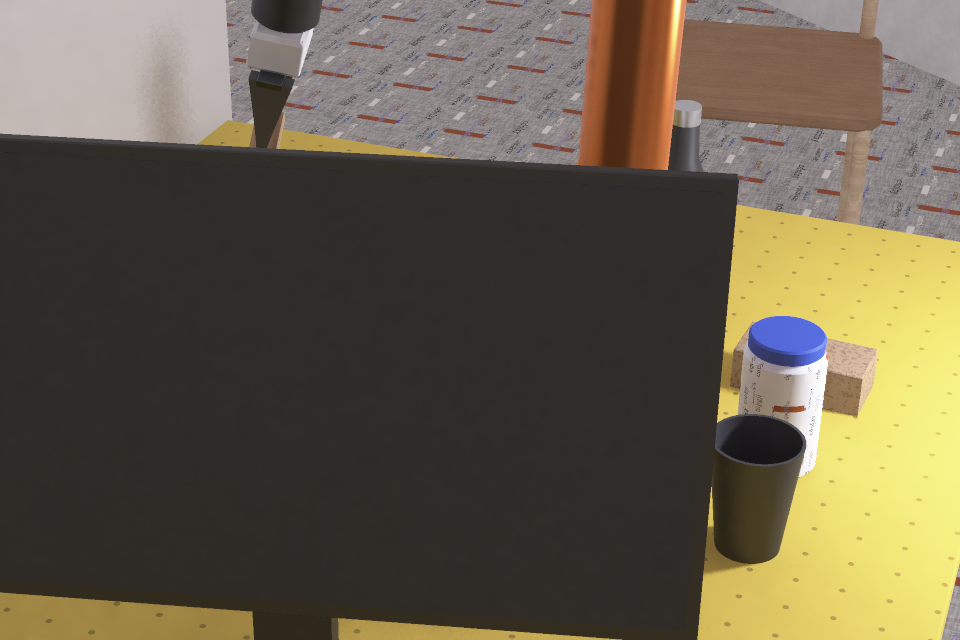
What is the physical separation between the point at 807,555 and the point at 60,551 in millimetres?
637

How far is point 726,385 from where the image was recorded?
5.850ft

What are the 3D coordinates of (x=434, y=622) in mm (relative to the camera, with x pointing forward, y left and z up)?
(1238, 31, -205)

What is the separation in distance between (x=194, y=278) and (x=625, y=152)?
0.356m

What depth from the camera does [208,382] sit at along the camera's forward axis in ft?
3.815

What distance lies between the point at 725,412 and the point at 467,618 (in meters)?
0.572

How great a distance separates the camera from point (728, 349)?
1844 millimetres

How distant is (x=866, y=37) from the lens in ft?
11.225

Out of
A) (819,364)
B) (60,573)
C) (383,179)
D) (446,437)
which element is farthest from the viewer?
(819,364)

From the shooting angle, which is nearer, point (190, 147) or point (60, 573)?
point (190, 147)

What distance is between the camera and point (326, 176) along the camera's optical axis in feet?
3.556

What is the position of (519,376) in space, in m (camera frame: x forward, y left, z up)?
(1.137, -0.025, -0.035)

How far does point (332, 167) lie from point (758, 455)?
23.78 inches

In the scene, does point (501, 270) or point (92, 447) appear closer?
point (501, 270)

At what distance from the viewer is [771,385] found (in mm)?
1588

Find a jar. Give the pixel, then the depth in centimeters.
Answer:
(786,376), 157.9 centimeters

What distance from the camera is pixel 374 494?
1192mm

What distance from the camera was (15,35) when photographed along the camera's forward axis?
6.088 feet
